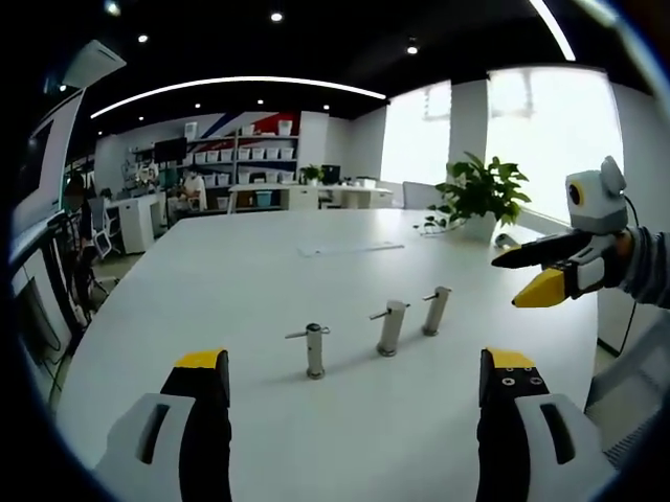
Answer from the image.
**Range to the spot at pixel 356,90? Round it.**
138in, roughly.

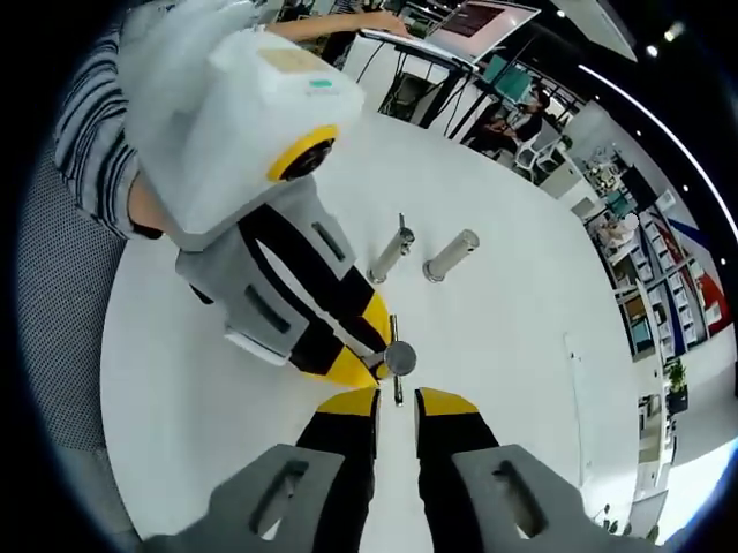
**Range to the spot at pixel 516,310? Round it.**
11in, roughly.

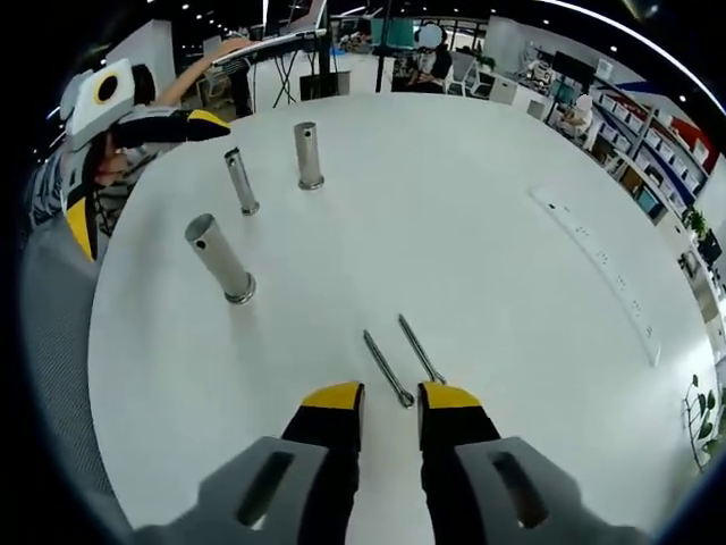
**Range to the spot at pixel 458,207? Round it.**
9in, roughly.

